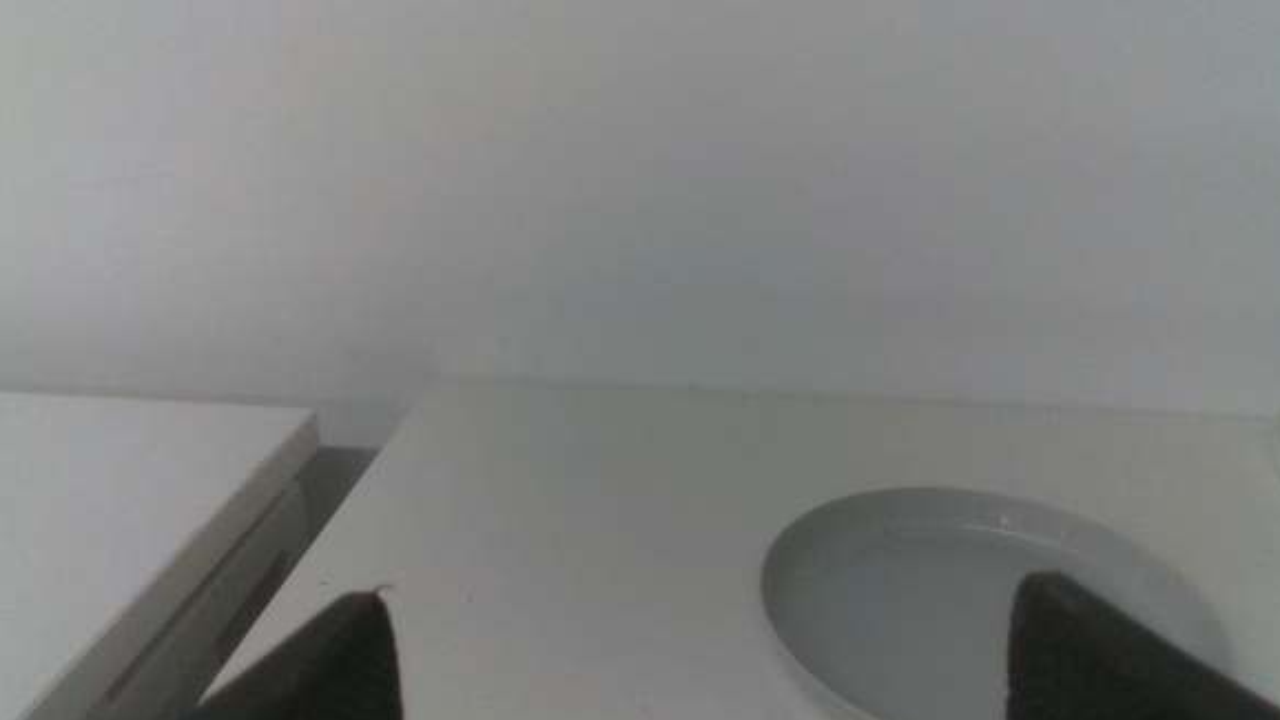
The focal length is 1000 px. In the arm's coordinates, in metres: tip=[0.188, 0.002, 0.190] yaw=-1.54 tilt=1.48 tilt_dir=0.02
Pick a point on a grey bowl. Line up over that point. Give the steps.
Grey bowl: pixel (993, 625)
Spot straight below the gripper: below the picture
Error right in the picture ~ 0.148 m
Error up in the picture ~ 0.253 m
Picture right, in the arm's axes = (cos(yaw), sin(yaw)) = (cos(-1.54), sin(-1.54)) = (0.031, -1.000)
Picture up, in the arm's axes = (-sin(yaw), cos(yaw)) = (1.000, 0.031)
Move = error right * picture right + error up * picture up = 0.148 * (0.031, -1.000) + 0.253 * (1.000, 0.031) = (0.258, -0.140) m
Goal = tip + move = (0.188, 0.002) + (0.258, -0.140) = (0.446, -0.138) m
Distance to move = sqrt(0.258**2 + (-0.140)**2) = 0.294 m
Lined up to begin with (within 0.02 m)? 0.294 >= 0.02, so no
